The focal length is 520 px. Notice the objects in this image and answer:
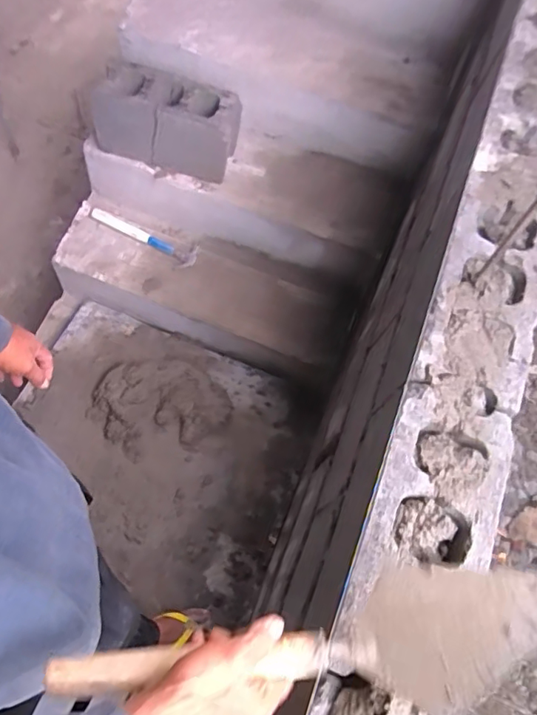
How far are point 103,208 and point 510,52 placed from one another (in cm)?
129.4

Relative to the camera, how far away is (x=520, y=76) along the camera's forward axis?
1085 mm

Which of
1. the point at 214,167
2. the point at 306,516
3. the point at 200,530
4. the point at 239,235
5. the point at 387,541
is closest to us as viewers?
the point at 387,541

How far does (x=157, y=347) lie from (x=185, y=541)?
0.668 meters

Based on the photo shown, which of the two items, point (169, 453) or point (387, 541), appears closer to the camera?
point (387, 541)

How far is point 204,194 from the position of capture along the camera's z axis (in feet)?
5.700

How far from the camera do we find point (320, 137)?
1824 millimetres

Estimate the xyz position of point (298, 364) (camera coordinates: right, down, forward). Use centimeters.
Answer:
(9.2, 2.9, 175.0)

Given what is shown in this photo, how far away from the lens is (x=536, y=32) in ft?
3.883

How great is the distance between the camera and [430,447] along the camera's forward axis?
0.731m

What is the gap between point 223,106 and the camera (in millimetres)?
1580

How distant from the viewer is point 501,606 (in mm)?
487

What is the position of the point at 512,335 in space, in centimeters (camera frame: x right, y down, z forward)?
(35.6, -2.8, 82.6)

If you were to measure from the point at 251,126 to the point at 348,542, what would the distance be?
4.847 ft

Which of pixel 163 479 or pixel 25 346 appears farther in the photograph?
pixel 163 479

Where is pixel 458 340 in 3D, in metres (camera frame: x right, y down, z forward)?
(0.275, -0.021, 0.812)

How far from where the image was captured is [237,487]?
5.228 feet

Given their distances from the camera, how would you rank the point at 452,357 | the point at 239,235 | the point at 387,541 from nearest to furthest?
the point at 387,541 → the point at 452,357 → the point at 239,235

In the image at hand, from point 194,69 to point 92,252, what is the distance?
665 millimetres

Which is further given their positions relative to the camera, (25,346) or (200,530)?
(200,530)

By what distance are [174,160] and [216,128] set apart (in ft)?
0.631

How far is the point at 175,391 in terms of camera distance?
65.32 inches

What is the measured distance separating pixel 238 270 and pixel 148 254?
321 millimetres
